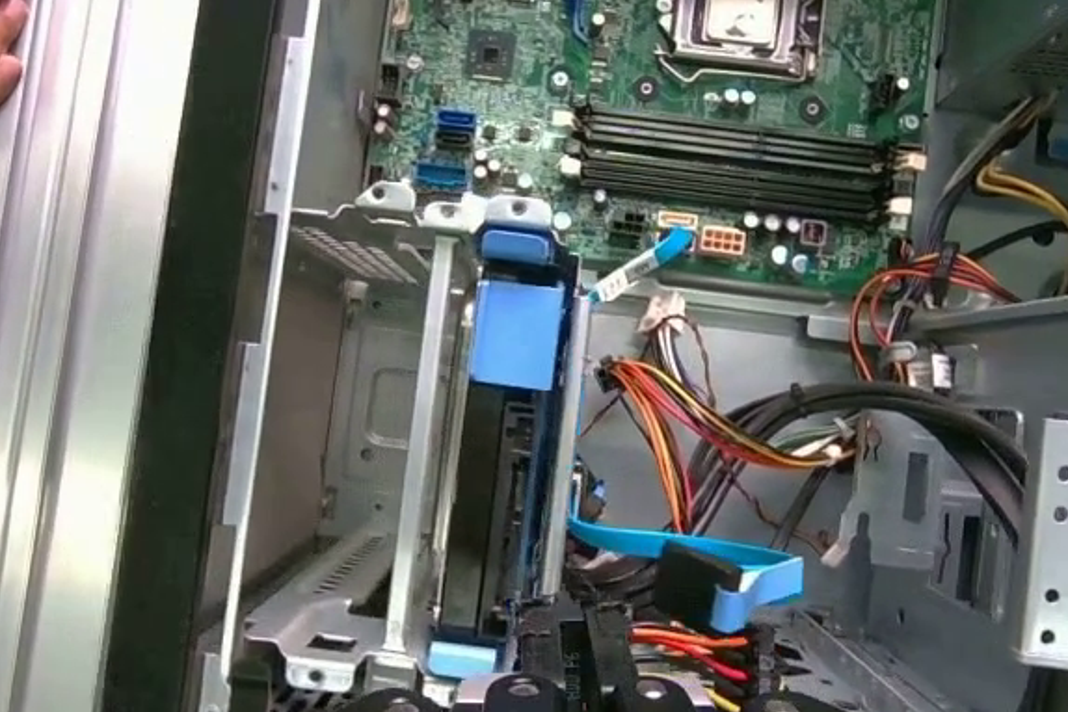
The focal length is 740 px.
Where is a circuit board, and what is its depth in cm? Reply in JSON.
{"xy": [493, 47], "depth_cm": 33.8}
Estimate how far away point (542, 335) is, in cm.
19.2
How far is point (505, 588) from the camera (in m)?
0.194
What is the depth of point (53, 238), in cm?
35.9
